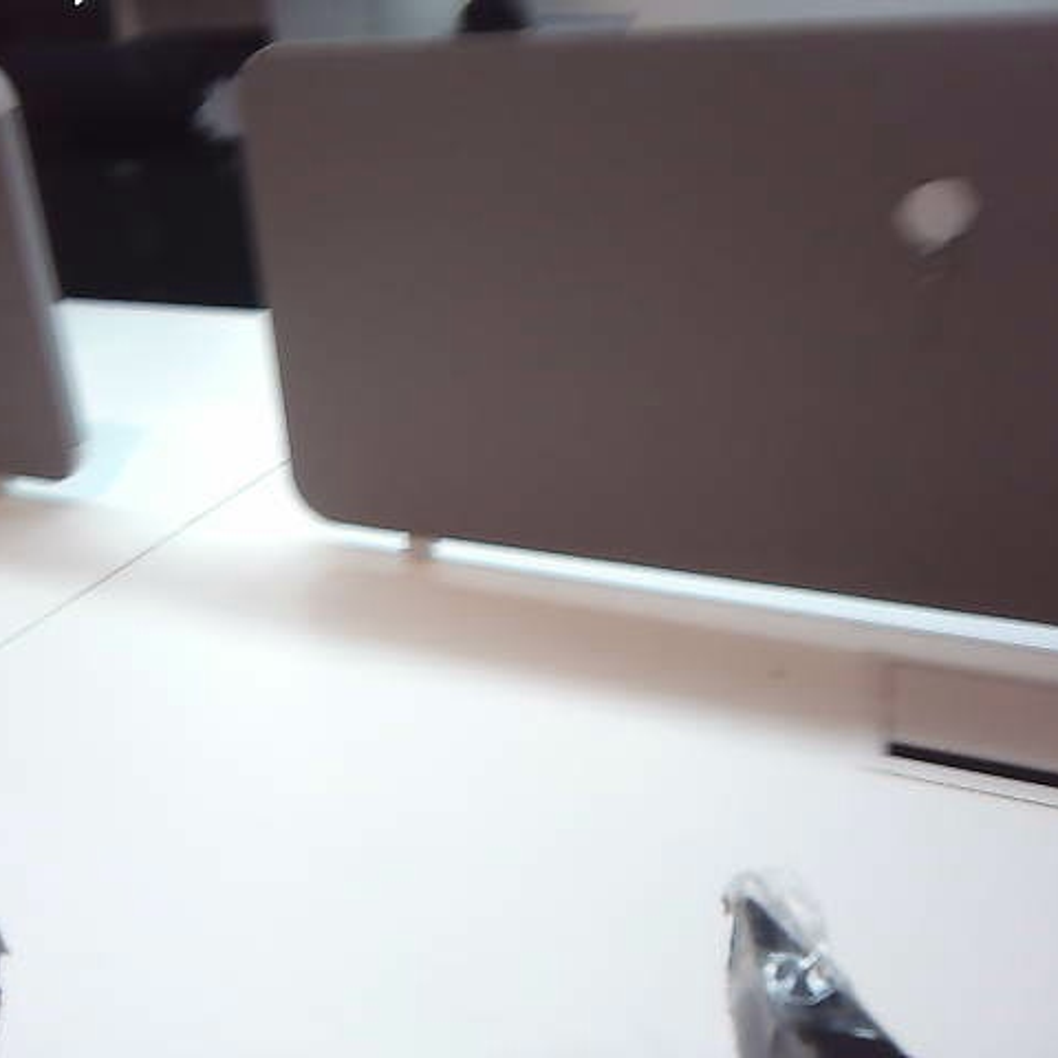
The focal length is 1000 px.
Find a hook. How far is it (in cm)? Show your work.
Position in the image: (937, 210)
Opposite edges: (920, 186), (957, 241)
Size in pixels = √((957 − 920)² + (241 − 186)²) = 66 px
Actual size ≈ 3.4 cm
Depth = focal length × actual size / size in pixels = 1000 × 3.4 / 66 = 51.5 cm
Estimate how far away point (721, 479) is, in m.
0.615
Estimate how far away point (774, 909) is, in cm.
42.0
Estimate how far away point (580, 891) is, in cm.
43.3
